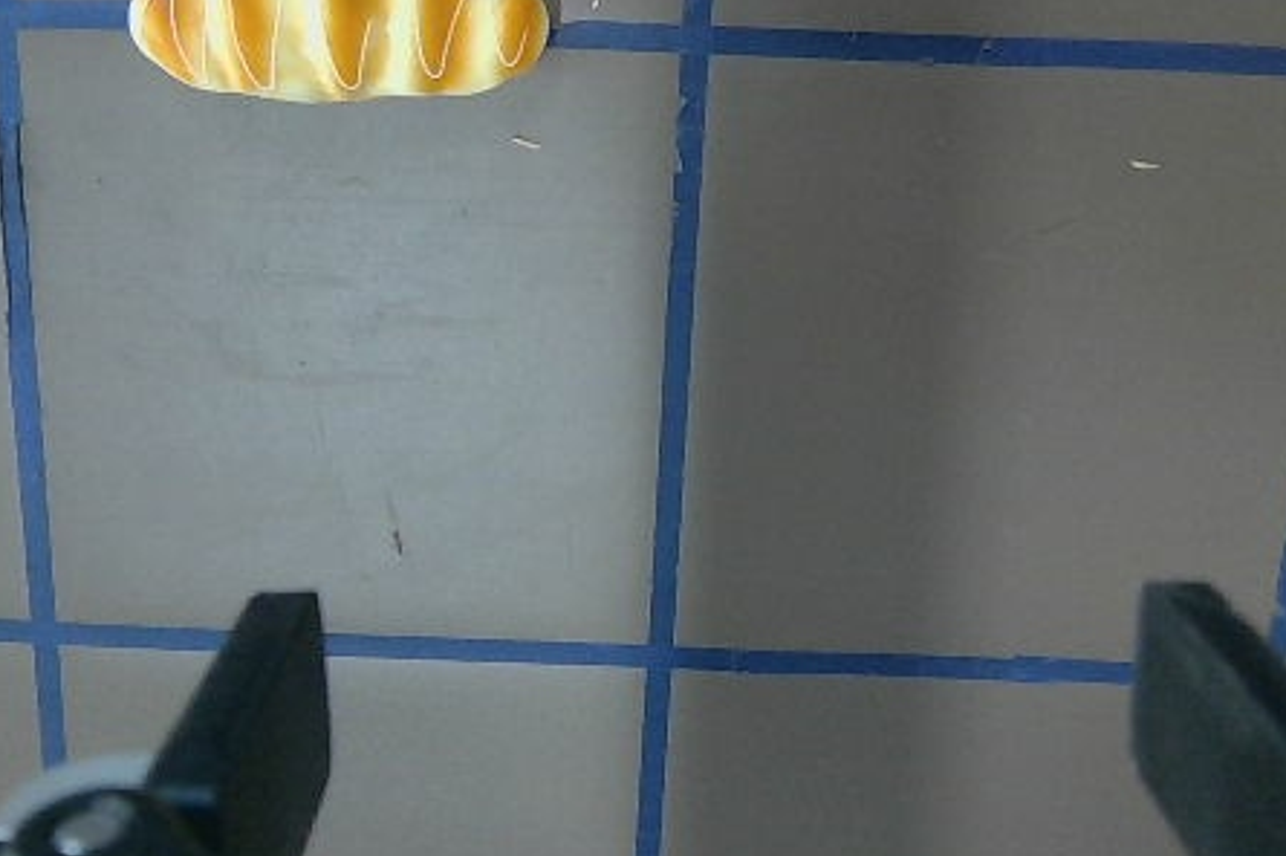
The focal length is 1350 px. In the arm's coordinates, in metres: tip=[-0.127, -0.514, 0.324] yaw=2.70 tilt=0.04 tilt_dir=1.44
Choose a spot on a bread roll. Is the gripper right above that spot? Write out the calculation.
Bread roll: pixel (325, 4)
Going straight down, the gripper lands at: (675, 175)
Offset right in the image ≈ -0.110 m
Offset up in the image ≈ 0.062 m
Image right, in the arm's axes = (cos(yaw), sin(yaw)) = (cos(2.70), sin(2.70)) = (-0.904, 0.427)
Image up, in the arm's axes = (-sin(yaw), cos(yaw)) = (-0.427, -0.904)
Move = offset right * image right + offset up * image up = -0.110 * (-0.904, 0.427) + 0.062 * (-0.427, -0.904) = (0.073, -0.103) m
New position = tip + move = (-0.127, -0.514) + (0.073, -0.103) = (-0.054, -0.617) m
Length of the move = sqrt(0.073^2 + (-0.103)^2) = 0.126 m
Lined up (within 0.02 m)? 0.126 >= 0.02, so no
